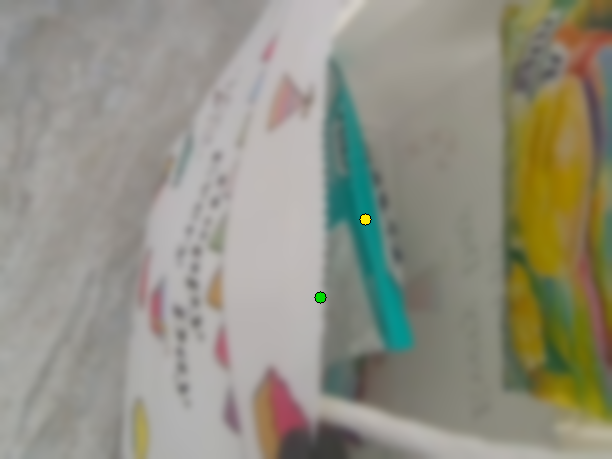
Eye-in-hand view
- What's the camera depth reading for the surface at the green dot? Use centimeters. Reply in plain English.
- Roughly 9.1 centimetres.
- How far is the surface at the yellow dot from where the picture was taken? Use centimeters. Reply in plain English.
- The camera is 21.9 centimetres from the surface at the yellow dot.
